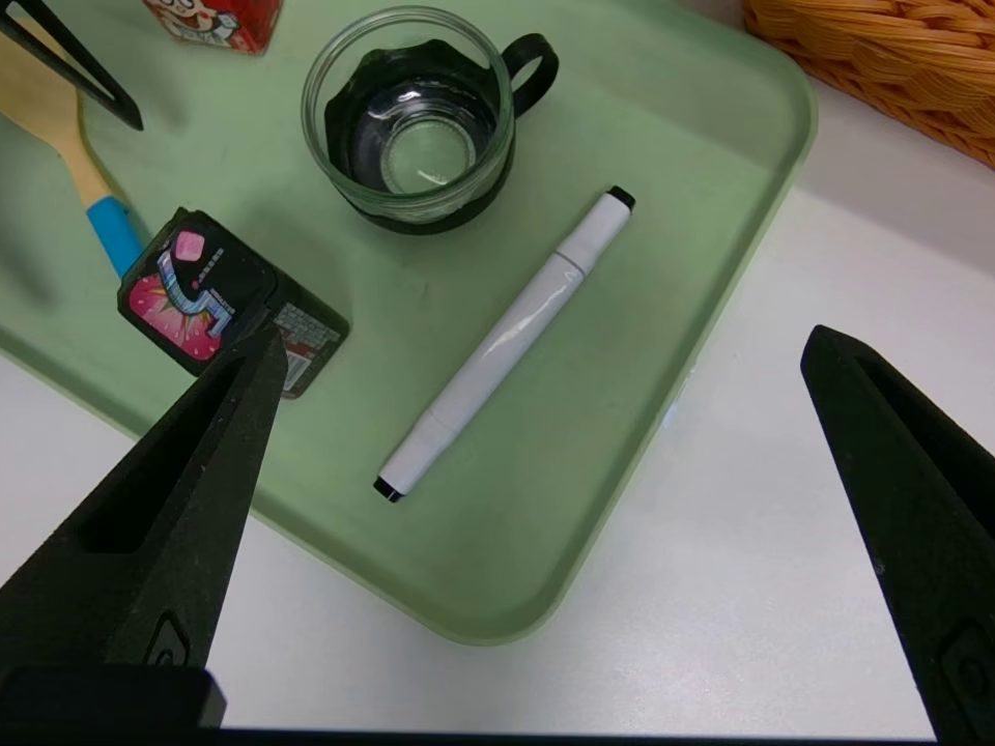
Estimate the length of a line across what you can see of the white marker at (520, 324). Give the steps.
Real span ≈ 15.4 cm
Endpoints: (383, 495), (627, 193)
Apparent span = √((627 − 383)² + (495 − 193)²) = 388 px
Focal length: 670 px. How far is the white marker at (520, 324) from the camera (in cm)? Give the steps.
Distance from the camera = focal length × real span ÷ apparent span = 670 × 15.4 ÷ 388 = 26.6 cm
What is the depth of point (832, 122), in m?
0.281
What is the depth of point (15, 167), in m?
0.305
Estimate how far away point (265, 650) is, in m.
0.271
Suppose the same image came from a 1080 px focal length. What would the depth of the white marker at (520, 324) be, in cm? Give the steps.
Distance from the camera = focal length × real span ÷ apparent span = 1080 × 15.4 ÷ 388 = 42.9 cm
